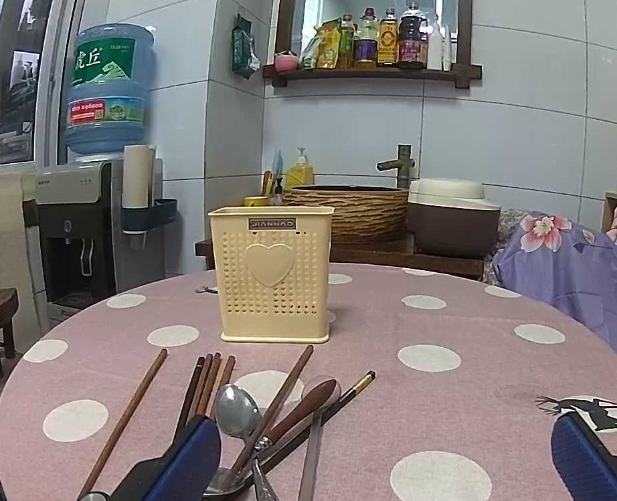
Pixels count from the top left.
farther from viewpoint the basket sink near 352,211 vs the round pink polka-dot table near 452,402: basket sink
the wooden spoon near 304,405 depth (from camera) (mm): 320
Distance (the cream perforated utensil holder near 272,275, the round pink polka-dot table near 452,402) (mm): 242
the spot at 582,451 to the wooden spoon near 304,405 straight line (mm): 269
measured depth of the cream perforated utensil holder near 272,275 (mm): 473
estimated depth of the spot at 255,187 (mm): 1544
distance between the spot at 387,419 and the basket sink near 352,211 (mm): 788
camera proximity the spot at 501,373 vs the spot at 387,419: spot at 387,419
